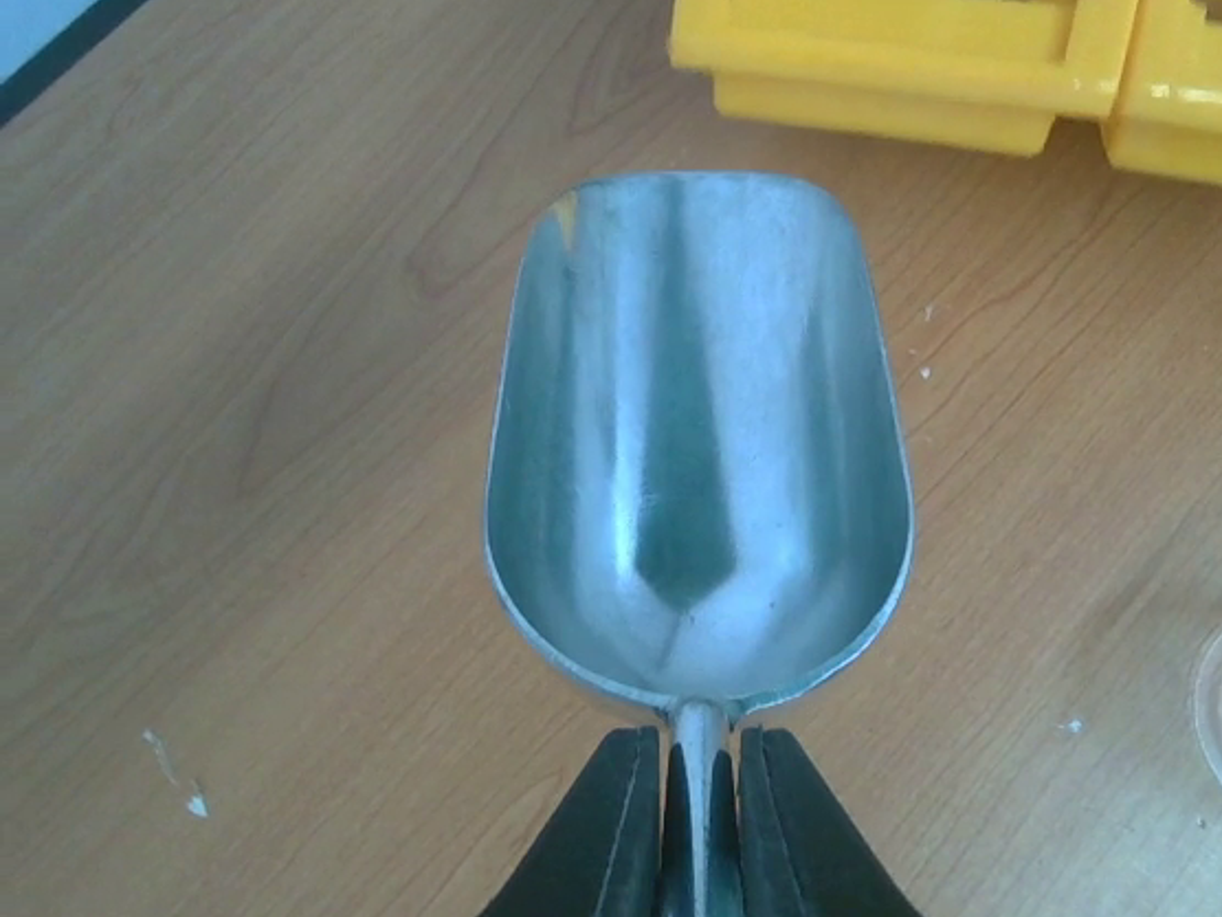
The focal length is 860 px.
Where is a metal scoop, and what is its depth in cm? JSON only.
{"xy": [700, 502], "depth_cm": 14.3}
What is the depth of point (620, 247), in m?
0.153
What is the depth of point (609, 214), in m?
0.154
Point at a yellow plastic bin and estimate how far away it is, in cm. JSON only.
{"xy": [814, 51], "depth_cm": 23.2}
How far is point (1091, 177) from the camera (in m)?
0.343
